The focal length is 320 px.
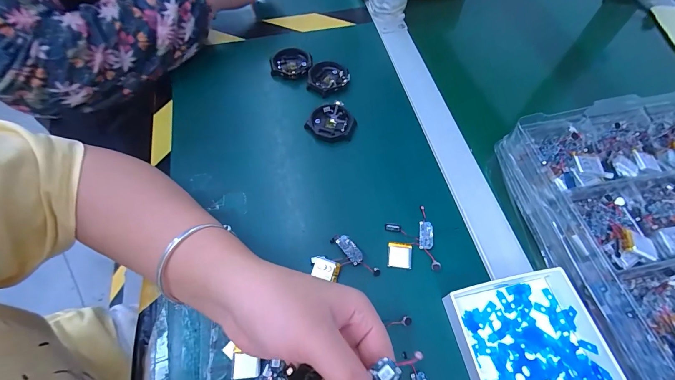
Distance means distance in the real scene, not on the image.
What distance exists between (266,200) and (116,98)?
237mm

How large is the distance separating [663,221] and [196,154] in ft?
1.433

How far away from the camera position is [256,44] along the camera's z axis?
449 mm

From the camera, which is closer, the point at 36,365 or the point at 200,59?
the point at 36,365

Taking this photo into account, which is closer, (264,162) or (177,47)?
(264,162)

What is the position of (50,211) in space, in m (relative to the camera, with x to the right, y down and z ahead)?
(-0.216, 0.016, 0.239)

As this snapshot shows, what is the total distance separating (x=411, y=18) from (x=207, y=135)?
386 mm

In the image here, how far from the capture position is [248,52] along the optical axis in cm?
44.0

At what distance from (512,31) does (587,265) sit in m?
0.841

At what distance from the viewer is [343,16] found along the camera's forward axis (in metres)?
0.473

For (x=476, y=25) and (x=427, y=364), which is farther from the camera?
(x=476, y=25)

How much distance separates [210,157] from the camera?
0.351 meters

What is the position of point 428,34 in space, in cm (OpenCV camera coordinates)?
(16.5, -28.2, 57.7)

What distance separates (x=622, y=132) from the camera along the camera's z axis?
0.303 m

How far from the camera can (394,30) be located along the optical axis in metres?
0.460

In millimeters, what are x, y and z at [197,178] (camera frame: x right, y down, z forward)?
(-147, -13, 335)

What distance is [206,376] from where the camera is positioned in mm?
248

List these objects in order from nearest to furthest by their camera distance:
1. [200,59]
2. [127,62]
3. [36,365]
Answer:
[36,365] → [127,62] → [200,59]

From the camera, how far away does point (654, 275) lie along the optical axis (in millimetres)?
239

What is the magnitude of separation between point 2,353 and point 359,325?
0.775 ft

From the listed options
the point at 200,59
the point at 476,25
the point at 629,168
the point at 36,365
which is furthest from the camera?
the point at 476,25

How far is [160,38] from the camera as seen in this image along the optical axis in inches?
14.18

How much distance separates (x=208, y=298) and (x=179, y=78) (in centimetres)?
31.3
